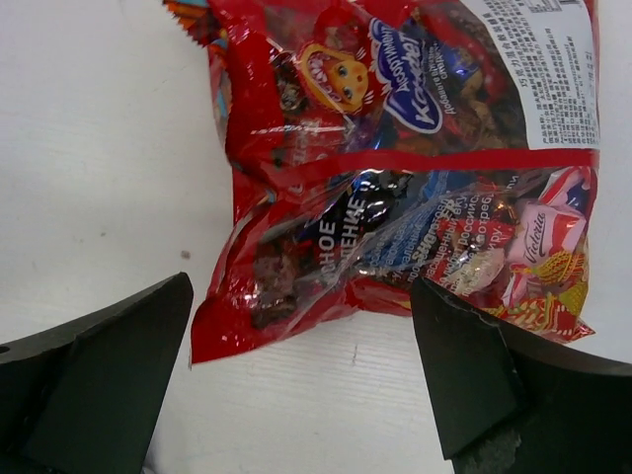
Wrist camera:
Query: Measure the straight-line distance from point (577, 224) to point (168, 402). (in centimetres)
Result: 26.7 cm.
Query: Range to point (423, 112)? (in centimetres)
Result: 16.4 cm.
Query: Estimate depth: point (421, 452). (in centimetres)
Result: 26.0 cm.
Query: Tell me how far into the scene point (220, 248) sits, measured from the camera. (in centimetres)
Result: 24.7 cm.
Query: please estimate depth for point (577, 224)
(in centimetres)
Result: 18.7 cm.
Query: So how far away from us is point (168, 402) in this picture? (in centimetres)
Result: 26.1 cm.
